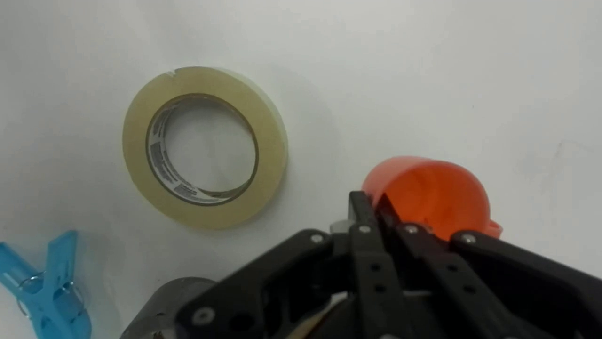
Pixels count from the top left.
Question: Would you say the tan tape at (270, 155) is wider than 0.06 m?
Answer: Yep

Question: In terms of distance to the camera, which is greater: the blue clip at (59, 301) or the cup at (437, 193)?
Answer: blue clip

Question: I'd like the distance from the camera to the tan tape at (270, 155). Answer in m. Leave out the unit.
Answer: 0.245

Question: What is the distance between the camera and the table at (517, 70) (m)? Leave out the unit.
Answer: 0.239

